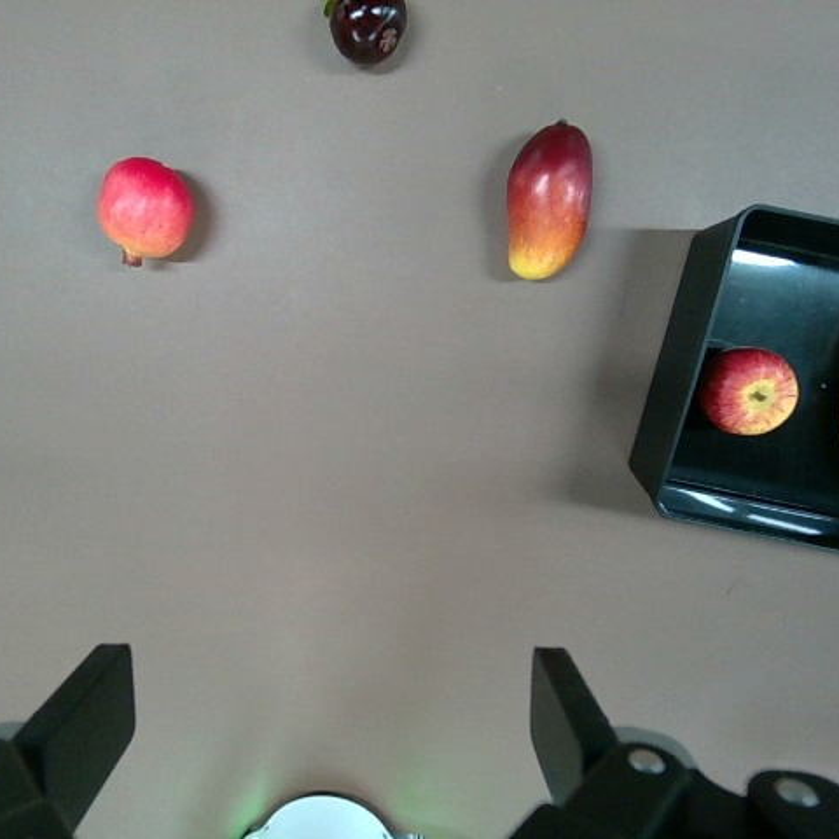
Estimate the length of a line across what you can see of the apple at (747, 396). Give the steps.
Actual size ≈ 7.0 cm
Edges: (747, 348), (747, 434)
Apparent size = 434 − 348 = 86 px
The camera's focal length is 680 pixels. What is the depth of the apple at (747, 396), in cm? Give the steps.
Depth = focal length × actual size / apparent size = 680 × 7.0 / 86 = 55.3 cm
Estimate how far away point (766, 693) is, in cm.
67.2
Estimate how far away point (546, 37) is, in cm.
55.6
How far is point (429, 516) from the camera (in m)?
0.650
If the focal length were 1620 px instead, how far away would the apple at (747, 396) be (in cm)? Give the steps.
Depth = focal length × actual size / apparent size = 1620 × 7.0 / 86 = 131.9 cm
